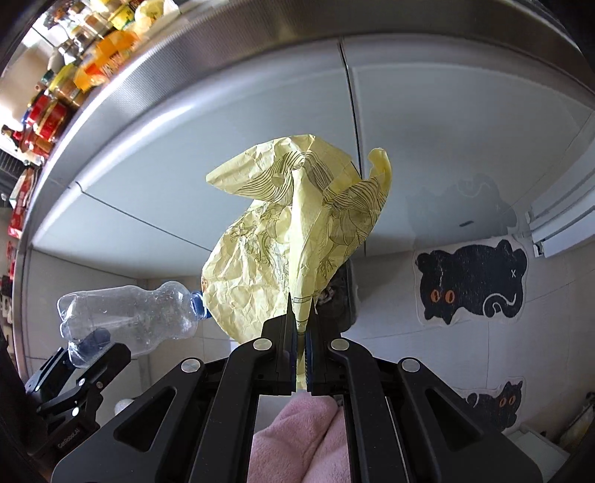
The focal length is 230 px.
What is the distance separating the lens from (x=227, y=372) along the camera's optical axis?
0.062m

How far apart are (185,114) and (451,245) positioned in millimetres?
885

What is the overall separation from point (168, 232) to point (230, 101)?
357mm

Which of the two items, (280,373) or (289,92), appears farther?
(289,92)

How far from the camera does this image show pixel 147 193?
0.265 meters

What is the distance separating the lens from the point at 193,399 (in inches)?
2.06

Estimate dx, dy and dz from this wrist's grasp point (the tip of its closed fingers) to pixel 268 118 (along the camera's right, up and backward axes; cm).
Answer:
(-2.6, 14.5, -4.6)

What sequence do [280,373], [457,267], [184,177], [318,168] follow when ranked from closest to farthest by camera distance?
[280,373]
[318,168]
[184,177]
[457,267]

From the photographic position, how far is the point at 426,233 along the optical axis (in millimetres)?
533

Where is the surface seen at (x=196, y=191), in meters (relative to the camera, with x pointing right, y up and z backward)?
(-0.136, 0.071, -0.284)

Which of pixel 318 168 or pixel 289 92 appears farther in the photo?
pixel 289 92

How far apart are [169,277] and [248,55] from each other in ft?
3.559

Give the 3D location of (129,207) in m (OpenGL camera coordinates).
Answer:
(-0.271, 0.060, -0.295)

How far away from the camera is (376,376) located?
60mm

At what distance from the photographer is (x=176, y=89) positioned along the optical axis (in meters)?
0.125

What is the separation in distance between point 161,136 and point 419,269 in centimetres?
82.0

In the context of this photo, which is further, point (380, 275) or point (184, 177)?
point (380, 275)

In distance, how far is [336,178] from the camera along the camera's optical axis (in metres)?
0.099

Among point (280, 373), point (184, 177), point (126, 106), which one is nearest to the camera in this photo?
point (280, 373)

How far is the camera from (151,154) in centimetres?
19.3

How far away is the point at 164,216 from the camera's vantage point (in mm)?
344

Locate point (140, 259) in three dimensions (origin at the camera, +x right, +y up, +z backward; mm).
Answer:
(-514, -52, -626)

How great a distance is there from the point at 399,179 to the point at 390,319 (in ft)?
1.939

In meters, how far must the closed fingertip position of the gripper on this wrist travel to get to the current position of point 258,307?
0.031

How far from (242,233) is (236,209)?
221 mm

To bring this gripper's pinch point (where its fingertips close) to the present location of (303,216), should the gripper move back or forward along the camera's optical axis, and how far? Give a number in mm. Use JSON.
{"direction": "back", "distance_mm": 45}

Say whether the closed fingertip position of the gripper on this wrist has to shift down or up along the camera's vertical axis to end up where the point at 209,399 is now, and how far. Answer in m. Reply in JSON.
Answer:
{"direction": "down", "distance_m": 0.018}
